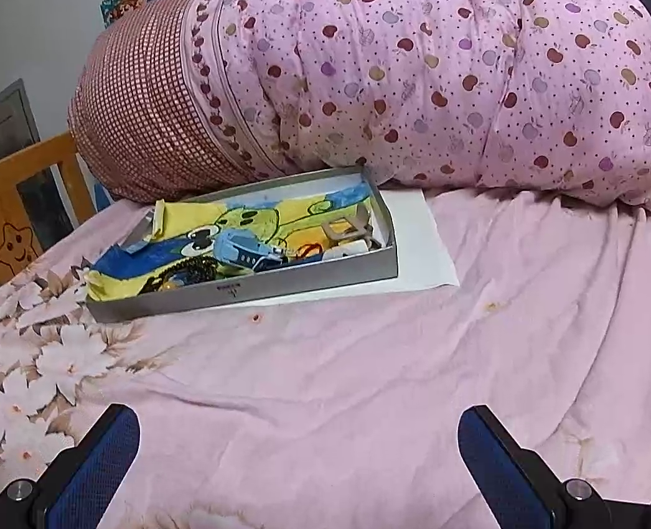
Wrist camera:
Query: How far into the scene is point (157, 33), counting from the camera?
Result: Along the camera's viewing axis, point (157, 33) is 49.6 cm out.
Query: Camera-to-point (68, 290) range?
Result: The distance from the camera to point (68, 290) is 45.6 cm.
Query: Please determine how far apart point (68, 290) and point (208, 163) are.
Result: As the crow flies, point (68, 290) to point (208, 163) is 29.3 cm.
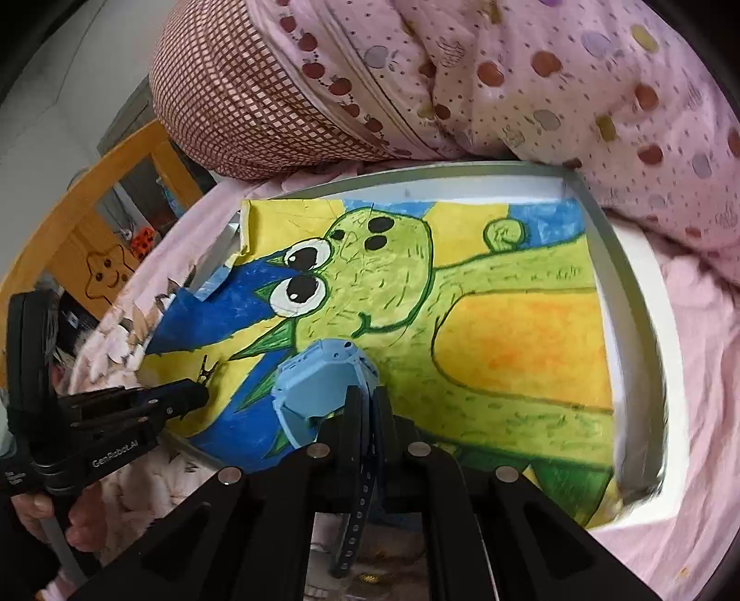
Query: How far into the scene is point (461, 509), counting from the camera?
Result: Along the camera's viewing axis, point (461, 509) is 5.4 cm out.
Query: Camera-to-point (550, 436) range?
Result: The distance from the camera to point (550, 436) is 11.6 cm.
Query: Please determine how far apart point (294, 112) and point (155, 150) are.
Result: As the crow flies, point (294, 112) to point (155, 150) is 33.6 cm.
